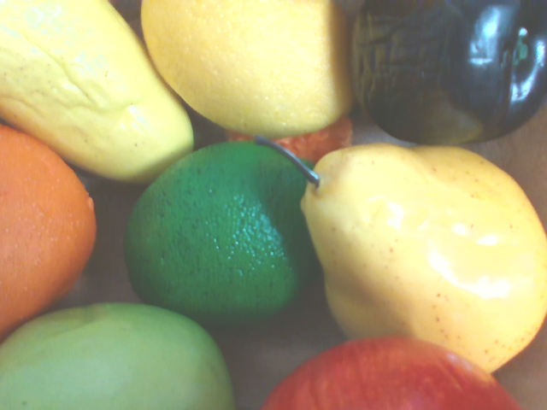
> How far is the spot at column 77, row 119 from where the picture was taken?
Roughly 0.171 metres.
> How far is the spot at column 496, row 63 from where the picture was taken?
Roughly 0.134 metres.
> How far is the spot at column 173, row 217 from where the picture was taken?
Roughly 0.164 metres.
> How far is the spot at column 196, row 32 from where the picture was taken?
Roughly 0.165 metres.
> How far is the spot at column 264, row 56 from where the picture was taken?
Roughly 0.162 metres.
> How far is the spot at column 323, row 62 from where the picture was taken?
Roughly 0.165 metres.
